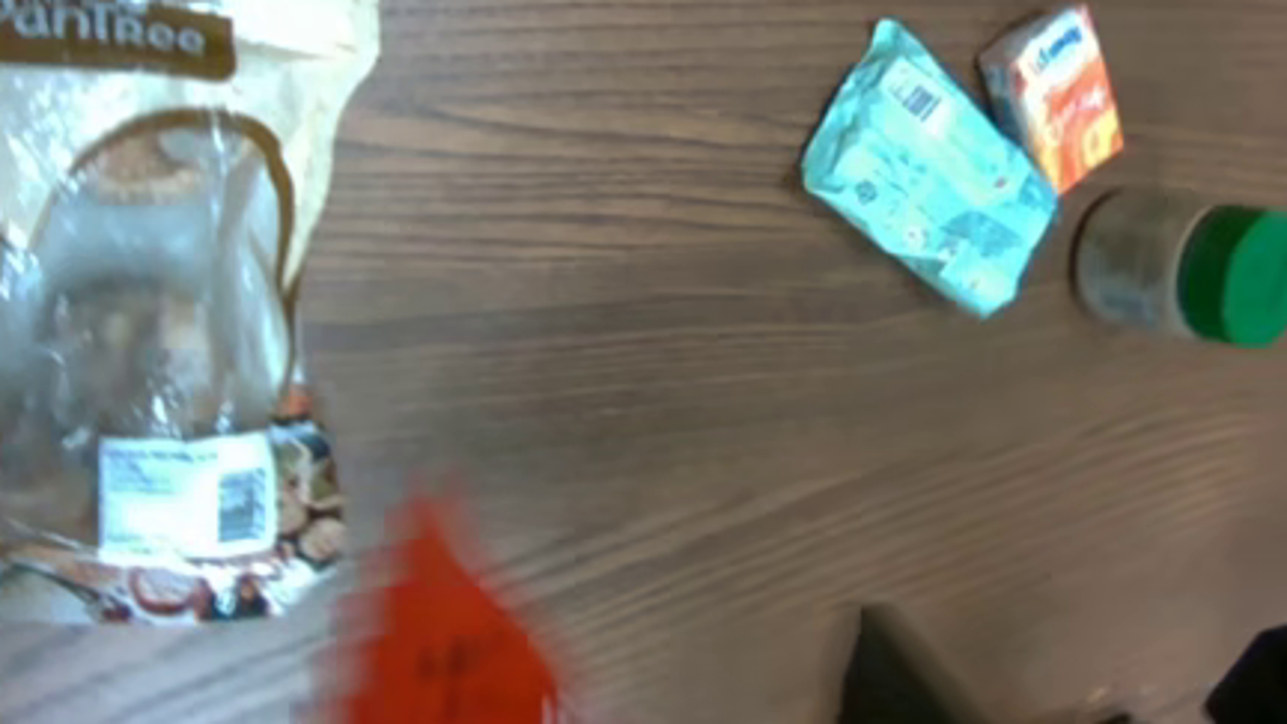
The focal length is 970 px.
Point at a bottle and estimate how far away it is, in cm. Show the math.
Position in the image: (1190, 266)
Edges: (1177, 336), (1203, 201)
Span in the image = √((1203 − 1177)² + (336 − 201)²) = 137 px
Physical span ≈ 6.4 cm
Distance = focal length × physical span / span in the image = 970 × 6.4 / 137 = 45.3 cm
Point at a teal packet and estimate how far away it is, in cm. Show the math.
Position in the image: (939, 189)
Edges: (880, 243), (984, 113)
Span in the image = √((984 − 880)² + (243 − 113)²) = 166 px
Physical span ≈ 7.3 cm
Distance = focal length × physical span / span in the image = 970 × 7.3 / 166 = 42.7 cm
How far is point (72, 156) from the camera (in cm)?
25.7
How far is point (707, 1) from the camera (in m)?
0.367
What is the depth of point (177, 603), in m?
0.292
